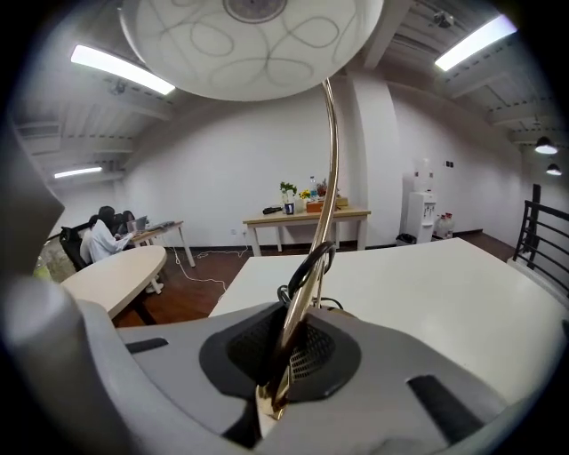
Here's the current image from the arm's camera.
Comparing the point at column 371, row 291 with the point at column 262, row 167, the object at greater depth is the point at column 262, row 167.
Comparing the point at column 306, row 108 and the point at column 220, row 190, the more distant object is the point at column 220, row 190.
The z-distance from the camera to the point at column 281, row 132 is 1.72 meters.
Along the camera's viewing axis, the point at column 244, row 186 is 2.06 meters out.
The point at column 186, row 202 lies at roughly 2.29 meters from the camera.
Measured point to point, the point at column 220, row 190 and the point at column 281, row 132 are 1.36 meters apart.
